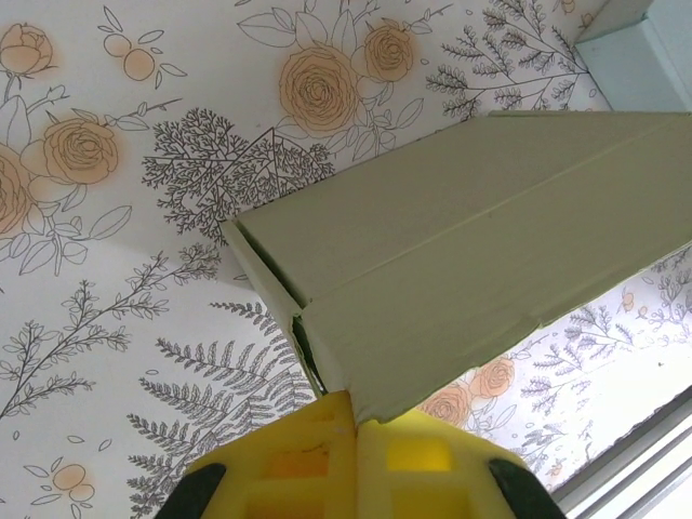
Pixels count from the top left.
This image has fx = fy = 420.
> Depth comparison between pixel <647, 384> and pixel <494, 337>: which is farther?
Pixel <647, 384> is the farther one.
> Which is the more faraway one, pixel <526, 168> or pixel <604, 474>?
Pixel <604, 474> is the farther one.
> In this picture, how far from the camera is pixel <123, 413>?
Pixel <123, 413> sits about 0.192 m away.
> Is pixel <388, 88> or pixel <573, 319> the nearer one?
Closer: pixel <388, 88>
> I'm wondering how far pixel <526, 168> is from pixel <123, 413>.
roughly 0.200 m
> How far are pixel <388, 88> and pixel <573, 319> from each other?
roughly 0.196 m
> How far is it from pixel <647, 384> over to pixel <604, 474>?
Estimated: 0.076 m.
